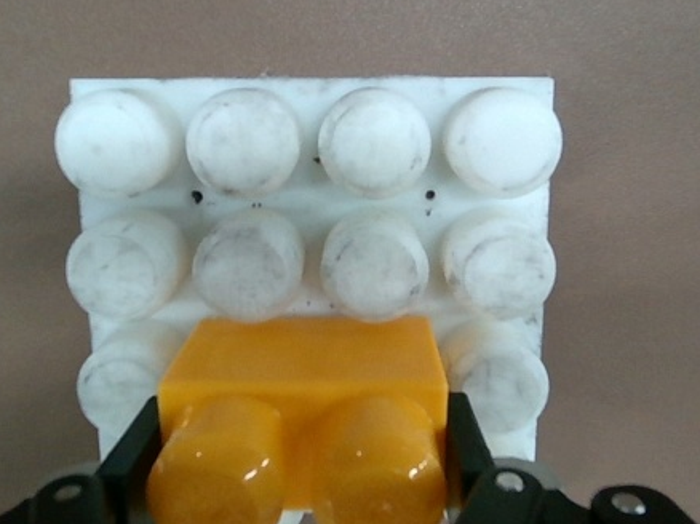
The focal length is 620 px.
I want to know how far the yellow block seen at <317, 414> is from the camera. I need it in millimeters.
~132 mm.
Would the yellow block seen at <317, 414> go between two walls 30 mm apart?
No.
